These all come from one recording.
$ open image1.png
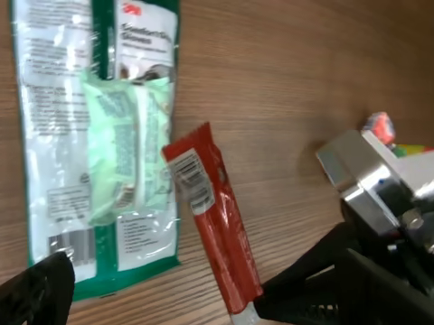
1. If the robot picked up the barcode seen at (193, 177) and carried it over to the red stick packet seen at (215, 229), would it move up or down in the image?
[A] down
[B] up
A
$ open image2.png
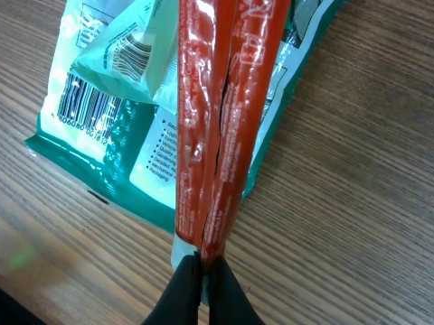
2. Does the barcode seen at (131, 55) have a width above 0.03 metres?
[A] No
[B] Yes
A
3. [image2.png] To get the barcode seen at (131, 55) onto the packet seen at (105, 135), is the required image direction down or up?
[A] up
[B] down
B
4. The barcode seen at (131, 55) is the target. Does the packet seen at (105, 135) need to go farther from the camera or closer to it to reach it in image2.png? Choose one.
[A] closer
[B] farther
A
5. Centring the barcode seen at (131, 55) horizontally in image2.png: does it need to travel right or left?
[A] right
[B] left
A
